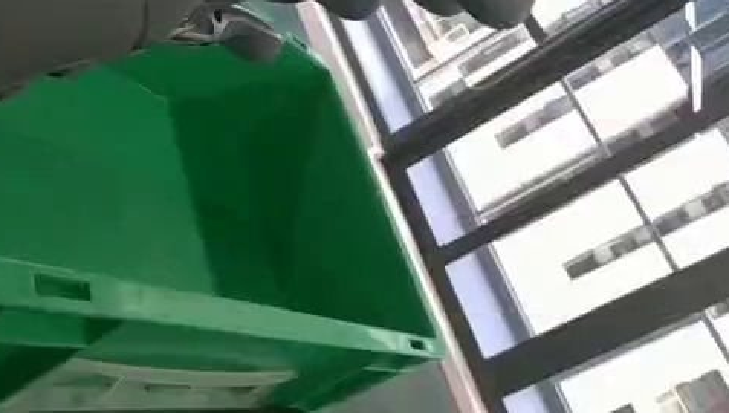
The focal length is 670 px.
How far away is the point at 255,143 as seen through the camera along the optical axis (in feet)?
1.888

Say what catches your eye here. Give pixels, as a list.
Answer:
- box (155, 230)

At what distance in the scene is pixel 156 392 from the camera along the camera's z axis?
1.100 feet

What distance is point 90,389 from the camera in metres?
0.297

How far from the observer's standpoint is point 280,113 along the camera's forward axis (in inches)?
22.60
